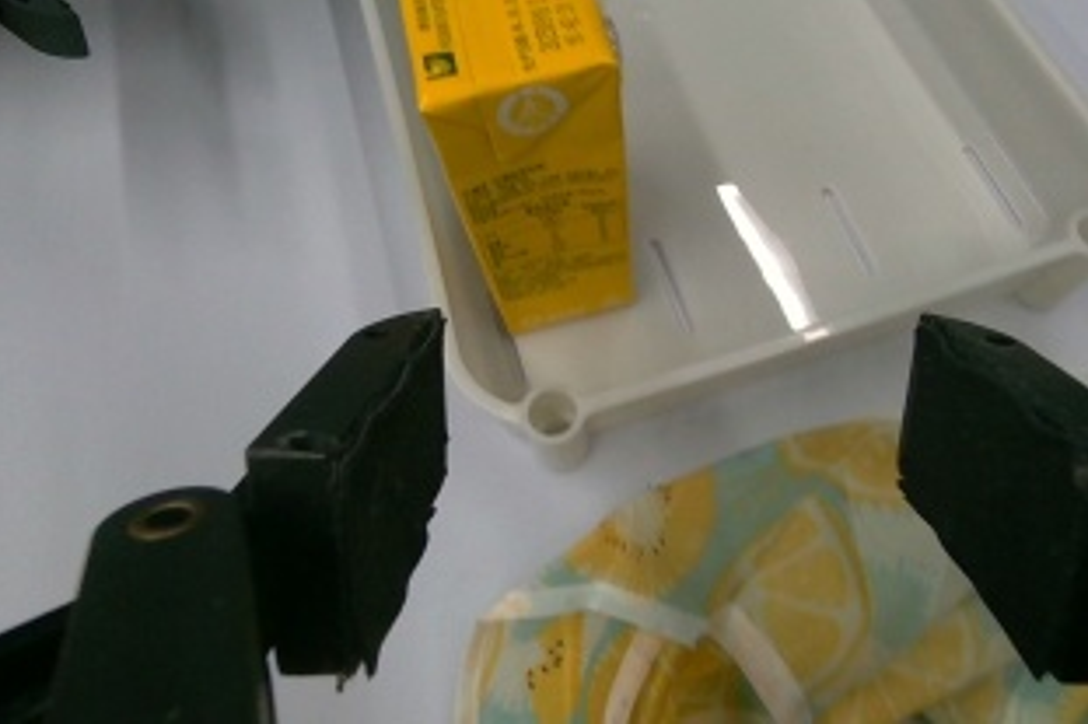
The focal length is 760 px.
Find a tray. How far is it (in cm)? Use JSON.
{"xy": [876, 166], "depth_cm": 26.1}
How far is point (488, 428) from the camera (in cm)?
22.9
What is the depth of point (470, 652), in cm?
18.7
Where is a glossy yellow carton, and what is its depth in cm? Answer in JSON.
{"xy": [505, 26], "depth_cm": 15.5}
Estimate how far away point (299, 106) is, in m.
0.287
